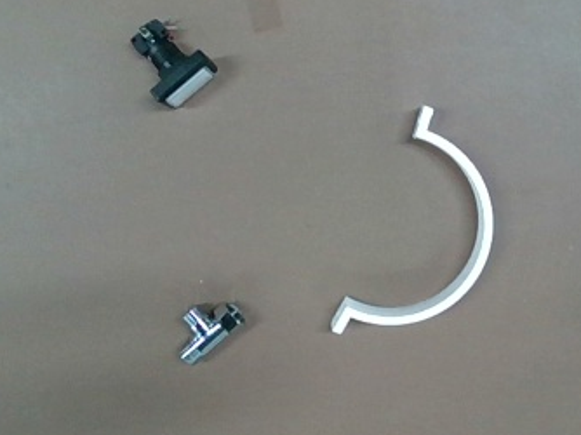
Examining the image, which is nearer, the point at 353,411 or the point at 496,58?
the point at 496,58

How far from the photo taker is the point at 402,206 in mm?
546

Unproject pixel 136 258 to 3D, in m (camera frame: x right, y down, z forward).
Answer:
(-0.126, 0.034, 0.564)

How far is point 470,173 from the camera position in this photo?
52.3 centimetres

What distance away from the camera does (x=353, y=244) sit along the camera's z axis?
1.810 ft

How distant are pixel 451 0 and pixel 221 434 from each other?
40.4 cm

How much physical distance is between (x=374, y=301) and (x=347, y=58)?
199 mm

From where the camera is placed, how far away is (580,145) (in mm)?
532

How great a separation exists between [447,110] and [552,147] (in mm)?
90

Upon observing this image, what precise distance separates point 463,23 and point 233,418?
1.234ft

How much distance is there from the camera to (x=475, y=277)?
0.529 meters

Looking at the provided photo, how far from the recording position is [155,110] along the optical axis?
21.65 inches

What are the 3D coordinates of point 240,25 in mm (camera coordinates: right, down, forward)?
(-39, -153, 538)

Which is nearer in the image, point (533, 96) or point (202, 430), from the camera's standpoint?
point (533, 96)

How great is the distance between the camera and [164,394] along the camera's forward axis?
575 mm

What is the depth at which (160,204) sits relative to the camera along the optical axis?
0.558m

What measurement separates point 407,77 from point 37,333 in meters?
0.371

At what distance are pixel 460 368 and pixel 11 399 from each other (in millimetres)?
379

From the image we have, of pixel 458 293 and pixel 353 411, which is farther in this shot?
pixel 353 411

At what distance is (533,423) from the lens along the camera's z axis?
559mm

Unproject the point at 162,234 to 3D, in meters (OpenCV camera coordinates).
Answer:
(-0.104, 0.014, 0.560)
